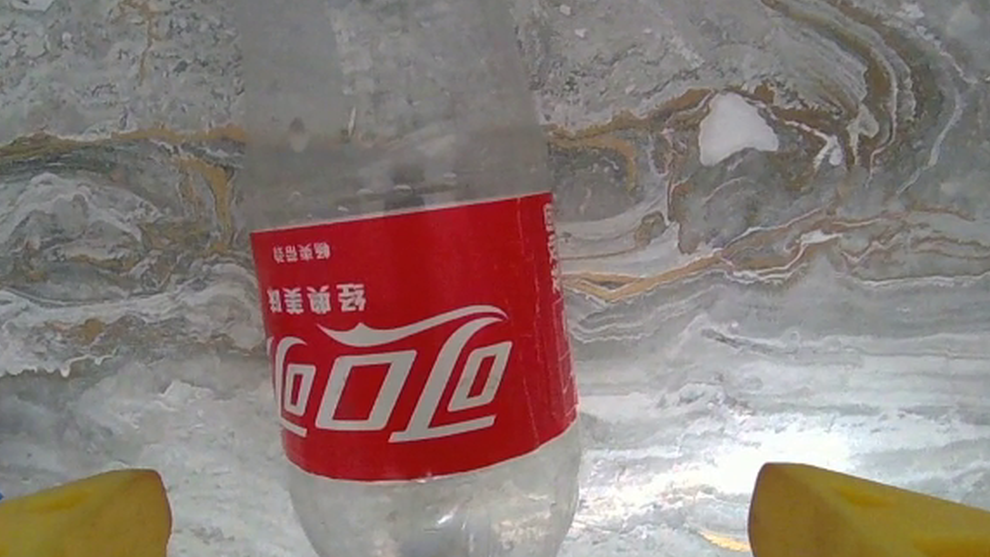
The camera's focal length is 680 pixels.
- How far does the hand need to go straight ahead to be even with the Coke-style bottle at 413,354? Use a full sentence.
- Ignoring sideways offset, the Coke-style bottle at 413,354 is ahead of the fingertips along the approach axis by 1.0 inches.
